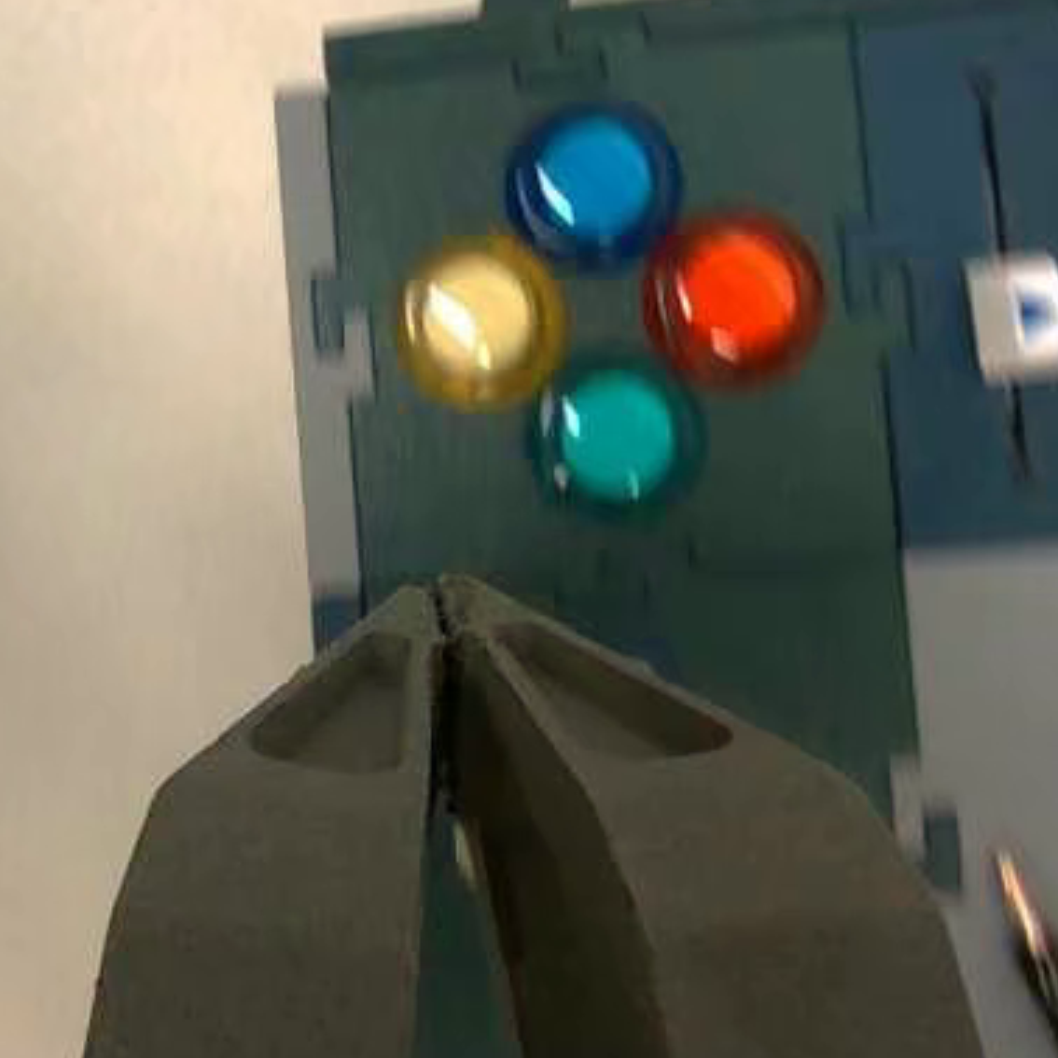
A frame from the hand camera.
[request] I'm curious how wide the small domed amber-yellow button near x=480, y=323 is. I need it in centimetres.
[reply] That'd be about 3.1 centimetres.
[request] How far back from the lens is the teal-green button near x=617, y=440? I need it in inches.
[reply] Its depth is about 8.6 inches.
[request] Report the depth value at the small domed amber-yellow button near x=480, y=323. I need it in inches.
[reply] About 8.8 inches from the camera.
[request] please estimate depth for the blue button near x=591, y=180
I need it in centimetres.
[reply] Roughly 22.1 centimetres from the viewpoint.
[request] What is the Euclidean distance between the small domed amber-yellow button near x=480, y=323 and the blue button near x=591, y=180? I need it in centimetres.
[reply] About 3.3 centimetres apart.
